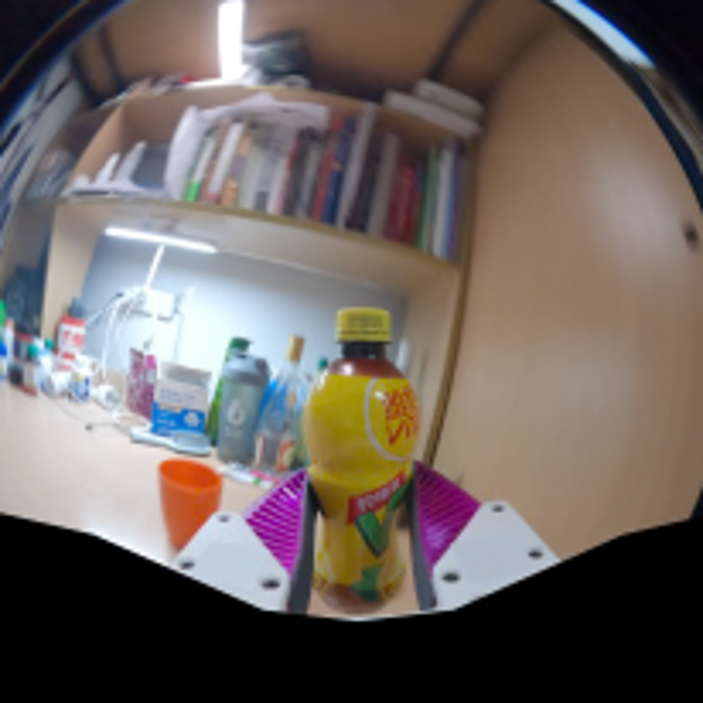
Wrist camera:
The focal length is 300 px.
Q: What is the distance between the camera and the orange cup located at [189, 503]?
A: 23.3cm.
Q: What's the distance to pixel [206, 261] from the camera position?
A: 79.2cm.
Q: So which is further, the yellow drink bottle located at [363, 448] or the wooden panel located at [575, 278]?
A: The wooden panel.
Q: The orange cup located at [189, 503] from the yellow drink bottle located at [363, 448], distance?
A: 24.1cm.
